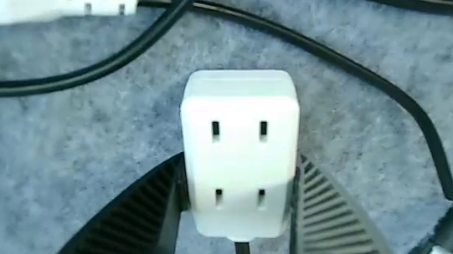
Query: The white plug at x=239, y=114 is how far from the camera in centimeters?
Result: roughly 10.3 cm
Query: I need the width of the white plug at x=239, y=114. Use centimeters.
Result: roughly 3.2 cm
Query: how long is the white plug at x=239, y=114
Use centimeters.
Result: roughly 5.6 cm
